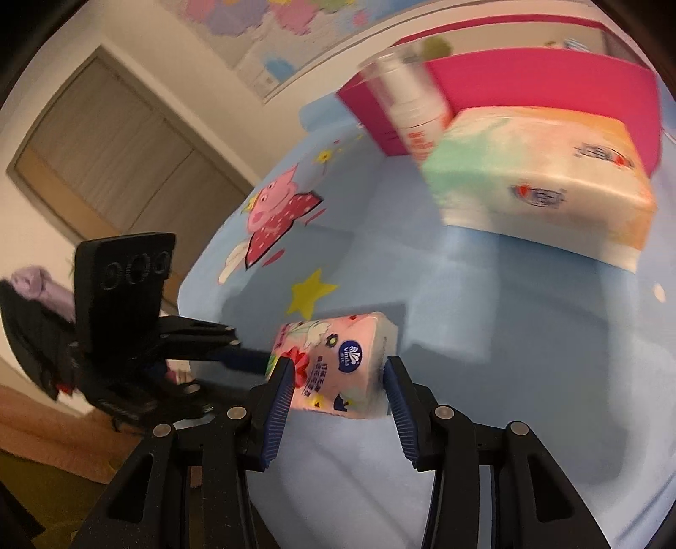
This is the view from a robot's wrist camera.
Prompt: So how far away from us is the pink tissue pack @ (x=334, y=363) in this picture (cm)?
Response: Somewhere near 12.0 cm.

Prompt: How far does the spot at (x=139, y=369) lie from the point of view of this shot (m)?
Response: The depth is 0.120 m.

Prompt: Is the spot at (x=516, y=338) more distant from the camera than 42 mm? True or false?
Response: true

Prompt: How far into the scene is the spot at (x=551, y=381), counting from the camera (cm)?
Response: Roughly 8.0 cm.

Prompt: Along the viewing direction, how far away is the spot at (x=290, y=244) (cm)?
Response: Depth: 26.6 cm.

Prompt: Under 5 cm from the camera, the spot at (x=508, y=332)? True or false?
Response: false

